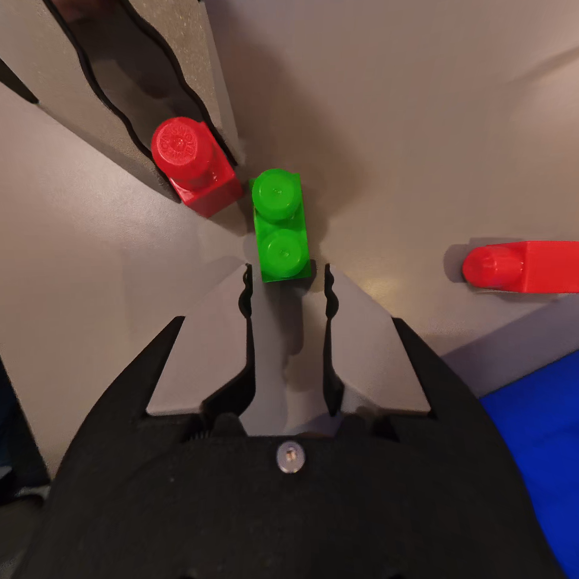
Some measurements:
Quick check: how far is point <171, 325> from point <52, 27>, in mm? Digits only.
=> 116
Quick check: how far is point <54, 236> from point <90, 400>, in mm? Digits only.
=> 116
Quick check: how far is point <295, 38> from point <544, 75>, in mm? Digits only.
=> 169
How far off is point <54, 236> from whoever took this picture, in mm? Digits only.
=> 163
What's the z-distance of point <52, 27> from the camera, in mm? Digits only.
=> 88
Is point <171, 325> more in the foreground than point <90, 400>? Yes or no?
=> yes
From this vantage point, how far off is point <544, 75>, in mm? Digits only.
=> 164
